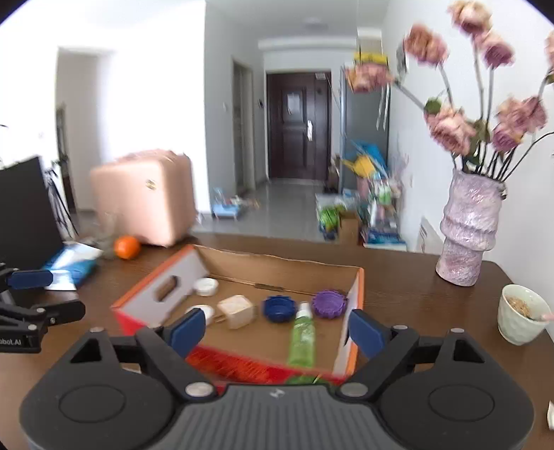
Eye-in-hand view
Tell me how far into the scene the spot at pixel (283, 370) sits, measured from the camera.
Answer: 23.1 centimetres, roughly.
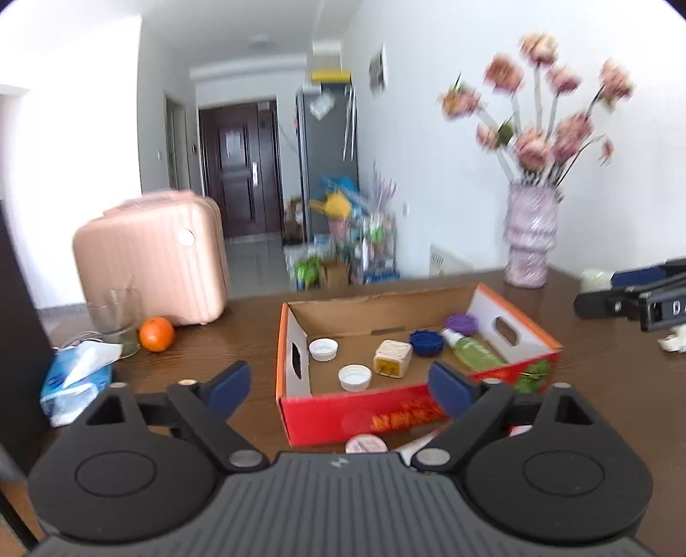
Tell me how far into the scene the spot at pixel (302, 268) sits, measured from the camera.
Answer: 259.5 centimetres, roughly.
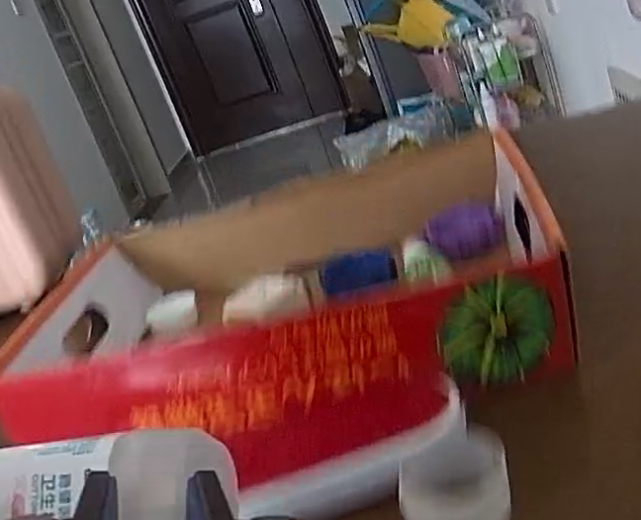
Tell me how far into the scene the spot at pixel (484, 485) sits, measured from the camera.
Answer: 26.6 centimetres, roughly.
